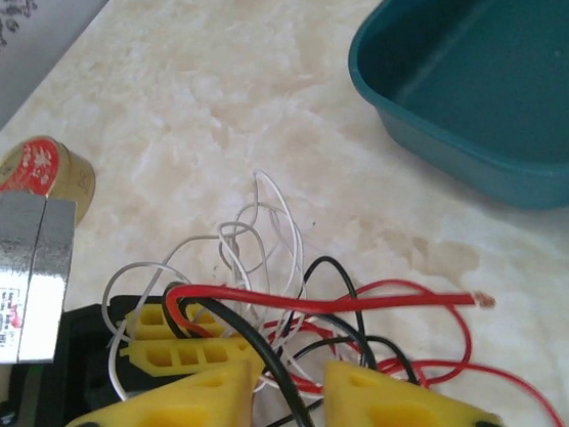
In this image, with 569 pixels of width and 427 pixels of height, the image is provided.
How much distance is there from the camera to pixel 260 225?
11.64 inches

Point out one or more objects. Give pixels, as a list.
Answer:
- black strand [265, 352]

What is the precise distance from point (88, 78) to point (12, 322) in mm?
427

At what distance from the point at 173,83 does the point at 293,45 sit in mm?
126

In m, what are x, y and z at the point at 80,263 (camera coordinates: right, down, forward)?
(-0.177, 0.044, 0.347)

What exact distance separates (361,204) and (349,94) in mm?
96

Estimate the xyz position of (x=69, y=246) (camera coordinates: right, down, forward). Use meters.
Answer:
(-0.063, 0.010, 0.117)

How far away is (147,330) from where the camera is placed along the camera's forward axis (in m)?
0.168

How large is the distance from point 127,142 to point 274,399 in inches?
10.92

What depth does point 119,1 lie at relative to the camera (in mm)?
514

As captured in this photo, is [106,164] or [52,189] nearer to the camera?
[52,189]

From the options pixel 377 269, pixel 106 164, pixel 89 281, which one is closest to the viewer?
pixel 377 269

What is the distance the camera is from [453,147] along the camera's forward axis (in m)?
0.195

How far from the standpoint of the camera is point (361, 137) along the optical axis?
0.967ft

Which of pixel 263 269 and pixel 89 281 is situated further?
pixel 89 281

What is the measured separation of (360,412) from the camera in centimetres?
6.7

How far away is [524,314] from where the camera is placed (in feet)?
0.690

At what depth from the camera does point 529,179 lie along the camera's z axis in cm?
18.4
